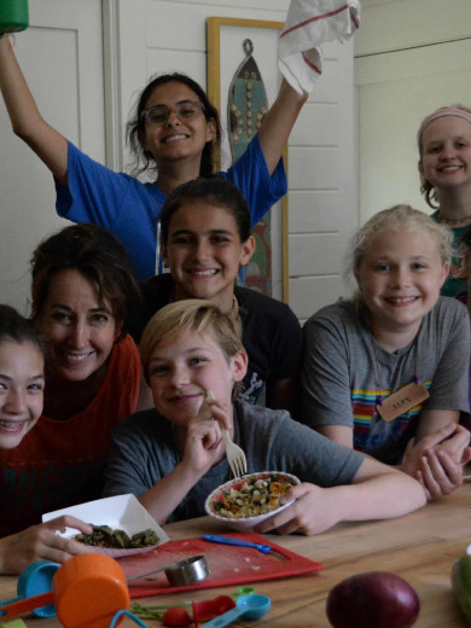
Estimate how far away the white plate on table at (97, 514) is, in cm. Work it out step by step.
Edges: (42, 518), (168, 538)
Real size ≈ 22.2 cm
Size in pixels = √((168 − 42)² + (538 − 518)²) = 128 px
Focal length ≈ 860 px
Depth = focal length × real size ÷ size in pixels = 860 × 22.2 ÷ 128 = 149.2 cm
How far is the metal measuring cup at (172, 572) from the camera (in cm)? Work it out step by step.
Edges: (128, 583), (207, 560)
Real size ≈ 11.9 cm
Size in pixels = √((207 − 128)² + (583 − 560)²) = 82 px
Depth = focal length × real size ÷ size in pixels = 860 × 11.9 ÷ 82 = 124.8 cm
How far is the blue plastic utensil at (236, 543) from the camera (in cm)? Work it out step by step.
Edges: (201, 536), (272, 550)
Real size ≈ 12.2 cm
Size in pixels = √((272 − 201)² + (550 − 536)²) = 72 px
Depth = focal length × real size ÷ size in pixels = 860 × 12.2 ÷ 72 = 145.7 cm
